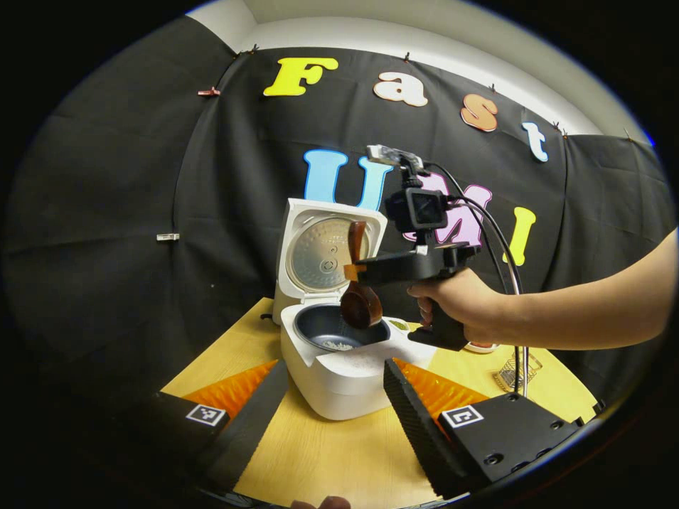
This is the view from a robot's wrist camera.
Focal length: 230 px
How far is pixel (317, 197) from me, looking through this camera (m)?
0.778 meters.

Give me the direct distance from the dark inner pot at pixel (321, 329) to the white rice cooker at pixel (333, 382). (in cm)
27.6 centimeters.

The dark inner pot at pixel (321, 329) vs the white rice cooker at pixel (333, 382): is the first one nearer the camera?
No.

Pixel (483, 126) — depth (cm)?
68.7 centimeters.

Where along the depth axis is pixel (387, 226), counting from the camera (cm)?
81.3 centimeters.

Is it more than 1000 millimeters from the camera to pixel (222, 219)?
No.

